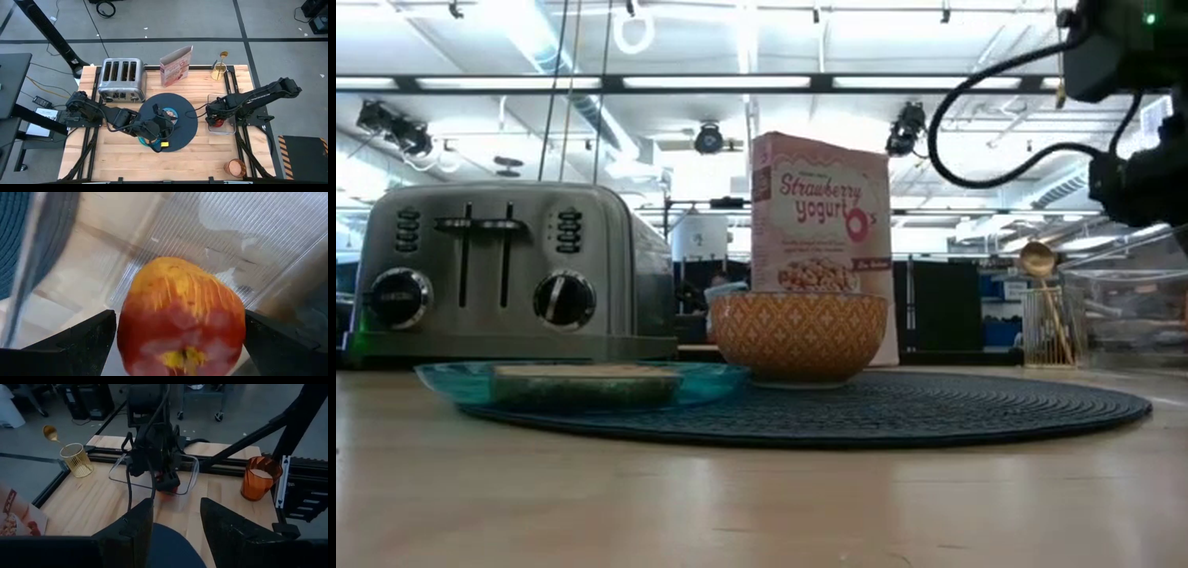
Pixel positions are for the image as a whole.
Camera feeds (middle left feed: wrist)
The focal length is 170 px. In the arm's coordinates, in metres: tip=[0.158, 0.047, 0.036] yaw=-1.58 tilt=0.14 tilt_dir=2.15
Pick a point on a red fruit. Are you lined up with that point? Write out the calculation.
Red fruit: pixel (179, 309)
Going straight down, the gripper lands at: (178, 312)
Error right in the picture ≈ 0.001 m
Error up in the picture ≈ 0.020 m
Picture right, in the arm's axes = (cos(yaw), sin(yaw)) = (cos(-1.58), sin(-1.58)) = (-0.009, -1.000)
Picture up, in the arm's axes = (-sin(yaw), cos(yaw)) = (1.000, -0.009)
Move = error right × picture right + error up × picture up = 0.001 × (-0.009, -1.000) + 0.020 × (1.000, -0.009) = (0.020, -0.001) m
Goal = tip + move = (0.158, 0.047) + (0.020, -0.001) = (0.178, 0.046) m
Distance to move = √(0.020² + (-0.001)²) = 0.02002 m
Lined up (within 0.02 m)? 0.02002 ≥ 0.02, so no
